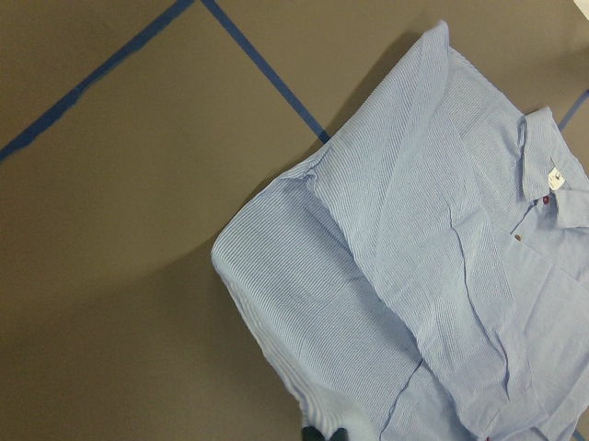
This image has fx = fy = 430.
Q: What depth does the camera see point (143, 425) at? I need it in centimeters. Just the number.
A: 36.3
Q: Need depth of point (534, 98) from the camera. I need it in centimeters. Just the number.
A: 54.2
Q: How far is it from point (518, 44) over to point (534, 98)? I need it in centimeters. Just the number.
A: 7.0
